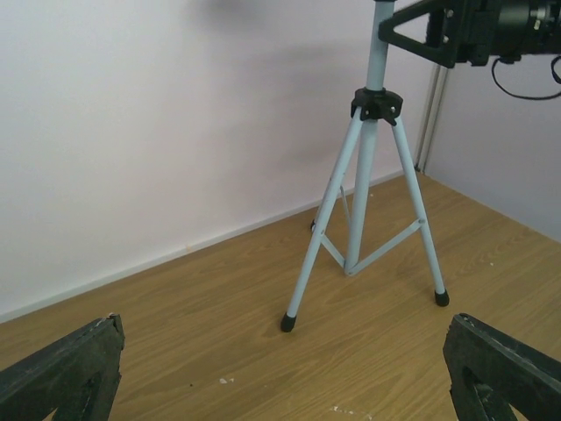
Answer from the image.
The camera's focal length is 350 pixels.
Right now, the stand near (374, 103) is 34 centimetres from the gripper tips.
With the gripper as reference, the tripod feet near (287, 324) sits to the right.
The along-axis distance from the fingertips to the tripod feet near (287, 324) works out to 29 centimetres.
